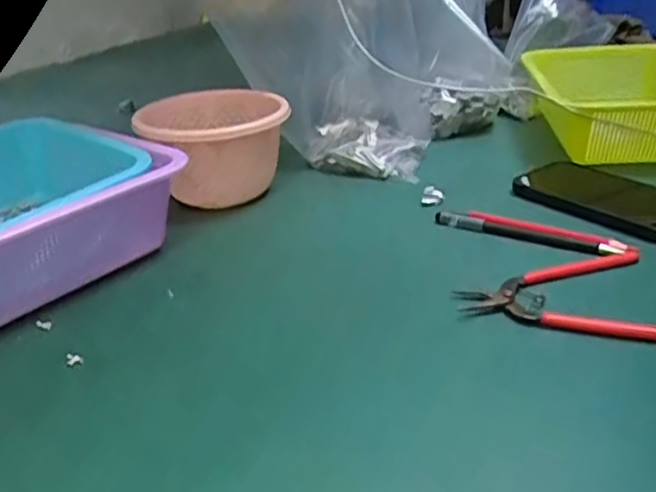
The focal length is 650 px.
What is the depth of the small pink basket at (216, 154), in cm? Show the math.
Opposite edges: (131, 117), (289, 117)
True size: about 15.3 cm
Apparent size = 289 - 131 = 158 px
Distance from the camera = focal length * true size / apparent size = 650 * 15.3 / 158 = 62.9 cm
